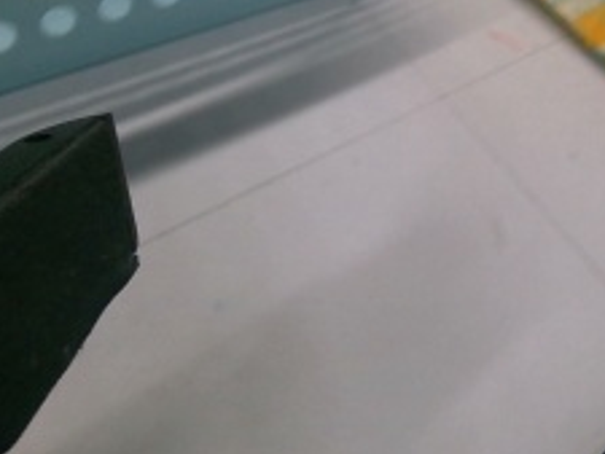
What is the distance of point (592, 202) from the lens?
0.580ft

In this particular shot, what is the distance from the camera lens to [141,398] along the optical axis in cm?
13.8

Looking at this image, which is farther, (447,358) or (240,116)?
(240,116)

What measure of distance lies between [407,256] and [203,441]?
0.069 metres

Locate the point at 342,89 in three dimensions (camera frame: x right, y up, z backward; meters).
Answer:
(0.013, 0.045, -0.187)

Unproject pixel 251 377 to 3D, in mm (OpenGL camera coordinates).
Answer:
(-11, -35, -142)

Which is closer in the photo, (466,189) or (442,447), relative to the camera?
(442,447)

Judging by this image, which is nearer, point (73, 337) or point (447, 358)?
point (73, 337)

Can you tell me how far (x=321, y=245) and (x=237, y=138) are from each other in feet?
0.136

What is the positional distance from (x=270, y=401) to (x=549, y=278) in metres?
0.086

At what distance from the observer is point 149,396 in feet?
0.455

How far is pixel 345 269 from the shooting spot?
0.158 m

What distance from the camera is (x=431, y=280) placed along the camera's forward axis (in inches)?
6.24

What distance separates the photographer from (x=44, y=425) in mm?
134

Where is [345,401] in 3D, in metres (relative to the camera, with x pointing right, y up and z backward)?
(0.011, -0.041, -0.141)

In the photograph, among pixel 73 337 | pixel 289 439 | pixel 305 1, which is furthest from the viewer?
pixel 305 1

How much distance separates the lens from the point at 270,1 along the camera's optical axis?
19.4 centimetres

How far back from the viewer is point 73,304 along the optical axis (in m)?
0.078

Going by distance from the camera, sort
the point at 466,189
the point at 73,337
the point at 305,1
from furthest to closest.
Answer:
1. the point at 305,1
2. the point at 466,189
3. the point at 73,337

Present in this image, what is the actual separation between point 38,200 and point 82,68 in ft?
0.391

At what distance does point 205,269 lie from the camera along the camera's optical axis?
6.06 inches

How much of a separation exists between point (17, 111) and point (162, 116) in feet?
0.124

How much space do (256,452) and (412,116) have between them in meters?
0.109
